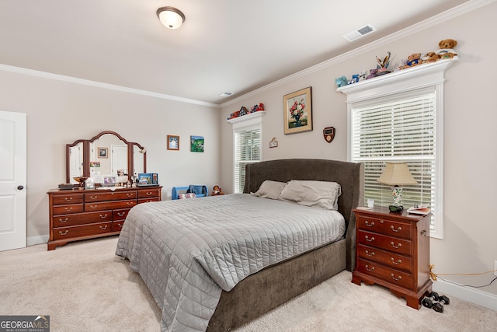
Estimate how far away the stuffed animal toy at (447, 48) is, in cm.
215.6
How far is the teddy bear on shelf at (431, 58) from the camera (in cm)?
223.2
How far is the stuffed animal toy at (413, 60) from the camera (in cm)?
236.1
